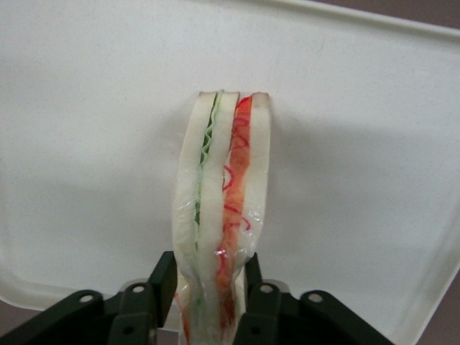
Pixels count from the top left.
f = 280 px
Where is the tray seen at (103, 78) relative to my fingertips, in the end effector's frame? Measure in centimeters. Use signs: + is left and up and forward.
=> 7.3, 11.2, 4.0
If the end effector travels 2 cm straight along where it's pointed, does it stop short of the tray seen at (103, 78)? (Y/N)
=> Y
